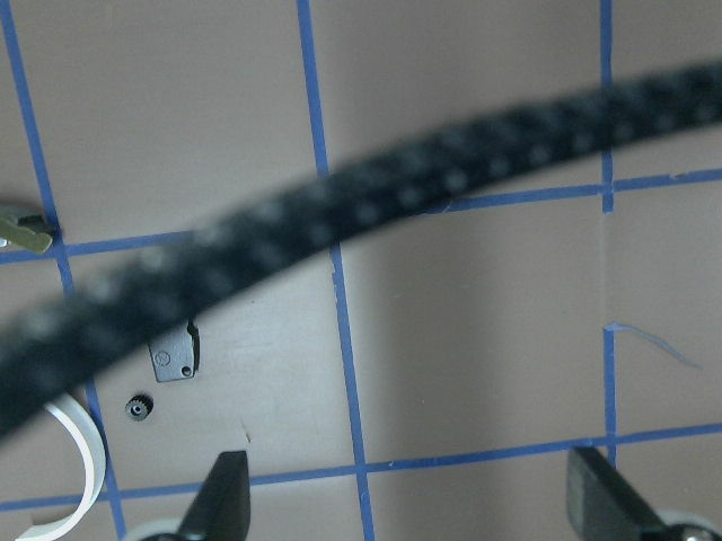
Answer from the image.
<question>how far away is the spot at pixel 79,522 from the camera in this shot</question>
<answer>Depth: 51.3 cm.</answer>
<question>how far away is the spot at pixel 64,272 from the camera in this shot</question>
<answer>Depth: 46.6 cm.</answer>
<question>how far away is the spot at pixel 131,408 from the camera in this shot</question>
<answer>Depth: 48.6 cm.</answer>
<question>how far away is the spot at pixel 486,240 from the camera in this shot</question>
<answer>Depth: 46.2 cm.</answer>
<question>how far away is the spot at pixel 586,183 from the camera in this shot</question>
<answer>Depth: 45.3 cm.</answer>
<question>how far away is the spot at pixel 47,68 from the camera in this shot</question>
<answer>Depth: 42.9 cm.</answer>
